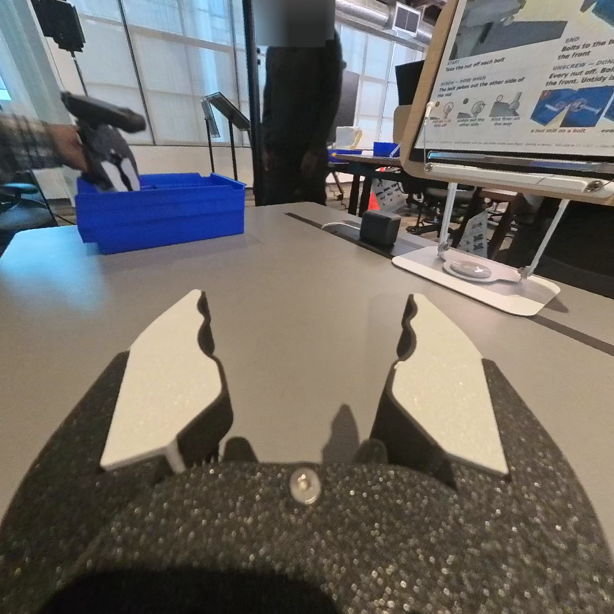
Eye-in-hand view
The photo places the point at (536, 604) at a depth of 37 mm.
Looking through the camera, the point at (544, 144) is about 303 mm away.
The 3D distance between the point at (542, 219) and the point at (487, 366) comes to 1201 mm.
Measured from the camera, the point at (200, 0) is 3796 mm away.
Going straight from the point at (258, 307) to the point at (330, 203) covers 4660 mm.
Depth-wise, of the point at (542, 219) and the point at (330, 203), the nearer is the point at (542, 219).
The camera is separated from the point at (487, 366) by 81 mm.
From where the picture was taken, the point at (258, 307) is about 337 mm away.
